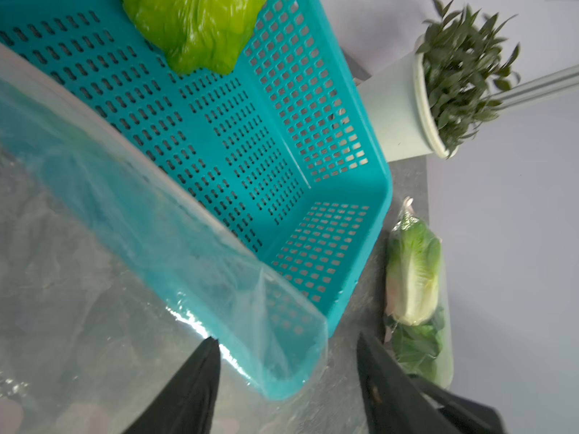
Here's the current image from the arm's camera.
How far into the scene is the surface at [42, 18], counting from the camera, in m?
Depth: 0.173 m.
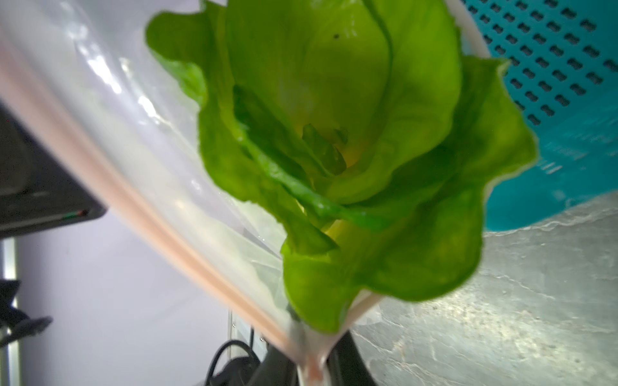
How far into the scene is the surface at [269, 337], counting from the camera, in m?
Depth: 0.069 m.
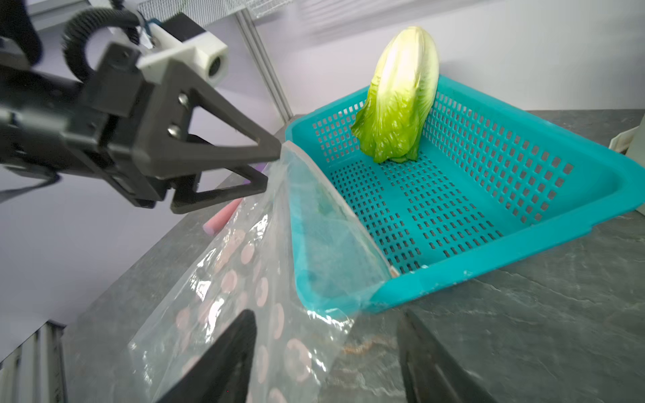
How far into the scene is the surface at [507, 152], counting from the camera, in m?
Depth: 0.252 m.
